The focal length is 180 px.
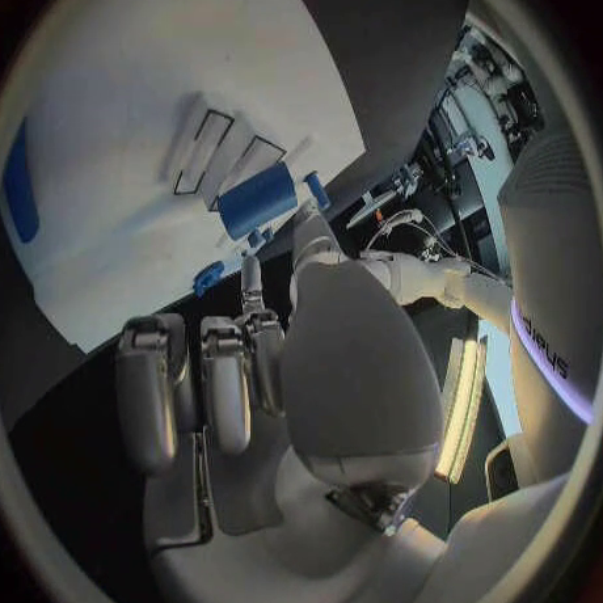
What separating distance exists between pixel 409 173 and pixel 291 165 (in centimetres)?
129.7

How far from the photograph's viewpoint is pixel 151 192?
0.085 metres

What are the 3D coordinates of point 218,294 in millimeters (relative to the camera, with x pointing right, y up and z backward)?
(-238, 16, -466)

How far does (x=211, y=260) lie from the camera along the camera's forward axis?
0.267 metres

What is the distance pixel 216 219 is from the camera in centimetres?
17.8

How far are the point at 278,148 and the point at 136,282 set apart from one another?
19.7 centimetres

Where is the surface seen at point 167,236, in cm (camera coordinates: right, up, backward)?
(-13.2, 5.1, -13.7)

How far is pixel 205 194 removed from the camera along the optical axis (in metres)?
0.110

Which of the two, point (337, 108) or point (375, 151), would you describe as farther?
point (375, 151)

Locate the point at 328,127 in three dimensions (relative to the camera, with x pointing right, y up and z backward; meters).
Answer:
(0.030, 0.146, -0.148)

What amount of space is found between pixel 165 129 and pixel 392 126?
31.5 centimetres

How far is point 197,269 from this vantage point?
25.8 cm

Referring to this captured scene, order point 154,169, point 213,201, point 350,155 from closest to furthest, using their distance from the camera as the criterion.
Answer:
point 154,169 < point 213,201 < point 350,155

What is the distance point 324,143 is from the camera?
17.2 cm

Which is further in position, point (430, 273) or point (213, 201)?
point (430, 273)

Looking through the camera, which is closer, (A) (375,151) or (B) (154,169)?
(B) (154,169)

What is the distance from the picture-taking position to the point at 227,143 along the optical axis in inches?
3.36

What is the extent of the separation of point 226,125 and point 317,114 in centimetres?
9.4

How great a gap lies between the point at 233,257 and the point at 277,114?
0.875 feet

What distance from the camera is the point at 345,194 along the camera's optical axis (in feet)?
1.515

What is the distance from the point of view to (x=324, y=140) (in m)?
0.168

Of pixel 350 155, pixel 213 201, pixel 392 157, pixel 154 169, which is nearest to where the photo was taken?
pixel 154 169

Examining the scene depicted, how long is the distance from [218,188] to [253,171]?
30mm
